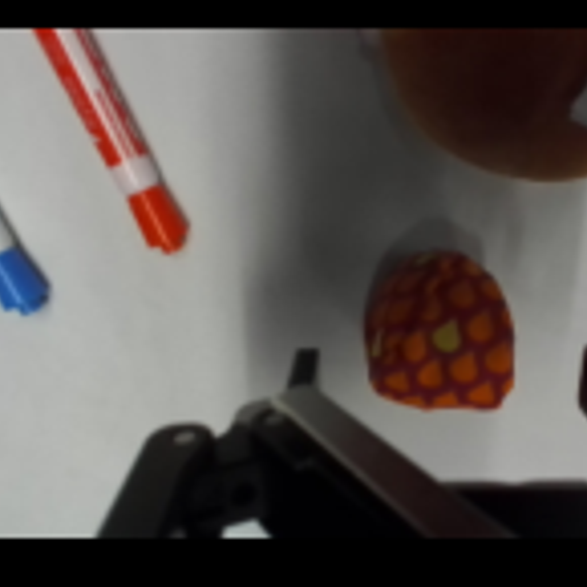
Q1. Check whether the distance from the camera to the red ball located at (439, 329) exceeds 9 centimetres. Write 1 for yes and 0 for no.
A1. 1

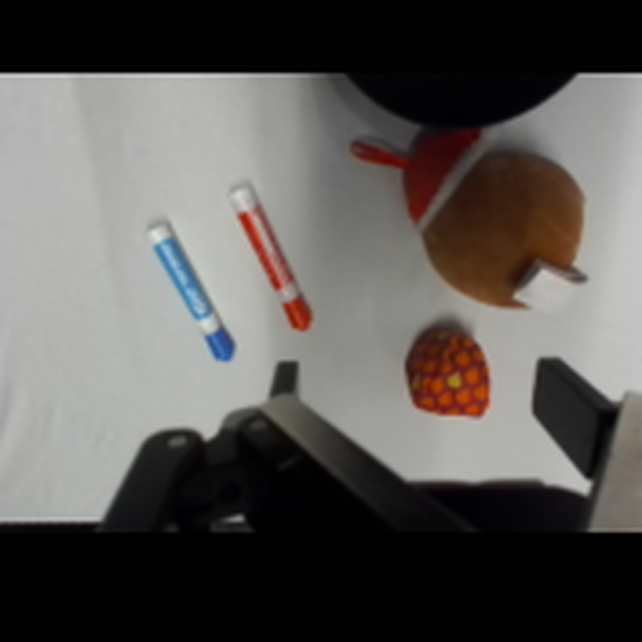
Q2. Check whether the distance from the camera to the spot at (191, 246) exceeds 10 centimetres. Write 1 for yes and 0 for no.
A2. 1

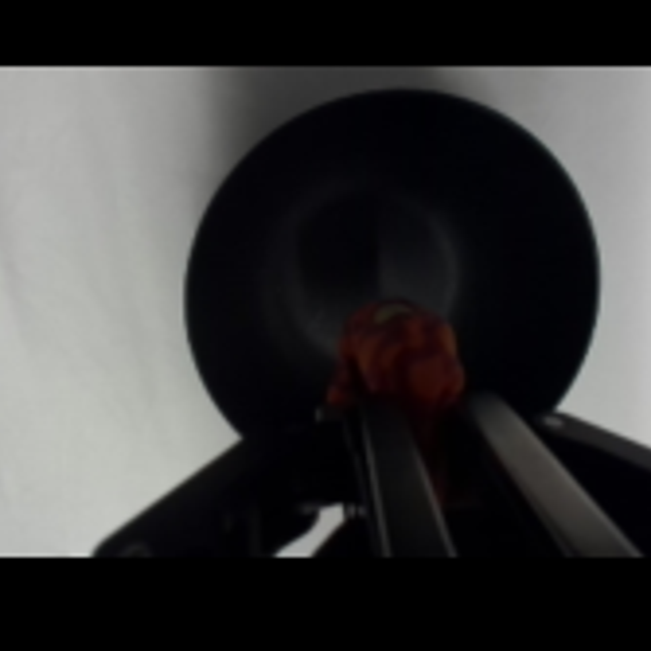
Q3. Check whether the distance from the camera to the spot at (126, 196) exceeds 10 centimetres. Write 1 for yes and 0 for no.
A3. 1

